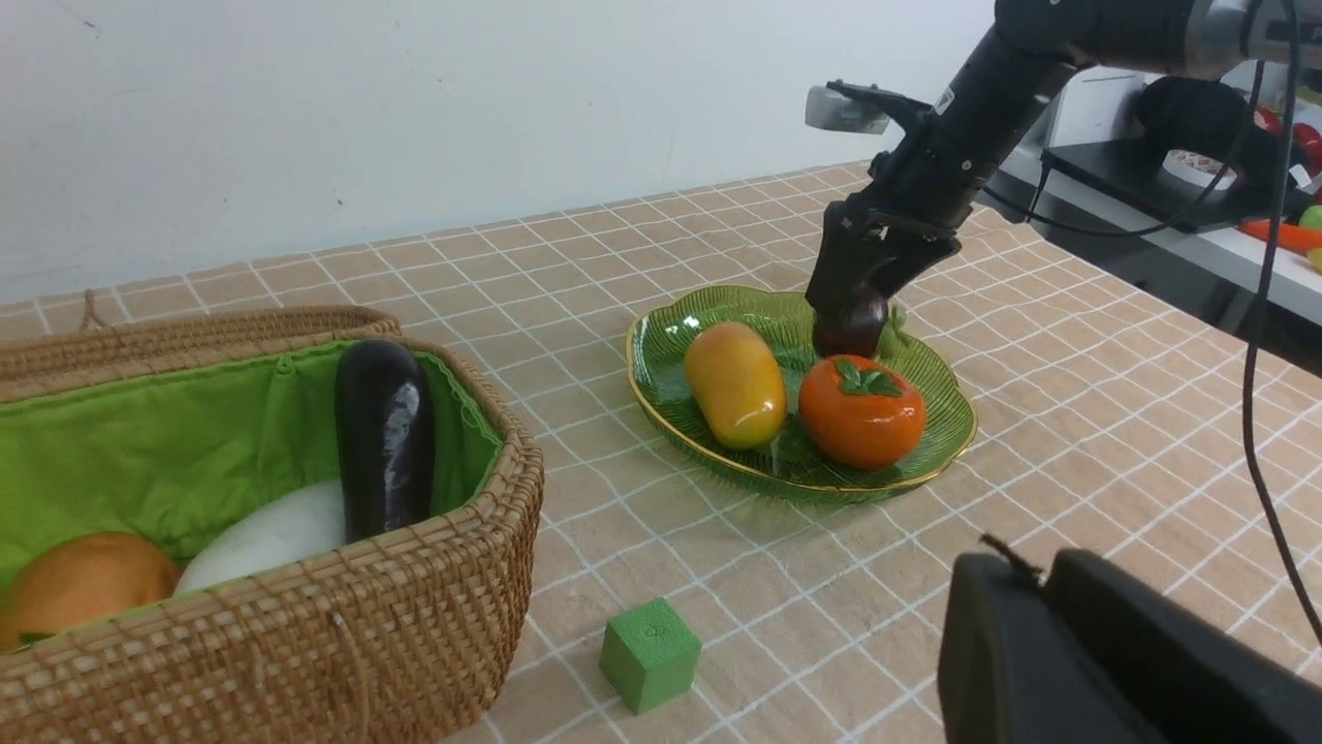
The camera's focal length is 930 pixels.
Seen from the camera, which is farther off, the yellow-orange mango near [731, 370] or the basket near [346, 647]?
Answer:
The yellow-orange mango
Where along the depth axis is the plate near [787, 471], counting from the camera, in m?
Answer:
0.612 m
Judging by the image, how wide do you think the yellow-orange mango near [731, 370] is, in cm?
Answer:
5.9 cm
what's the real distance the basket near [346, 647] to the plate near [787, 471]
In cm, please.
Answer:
33.2 cm
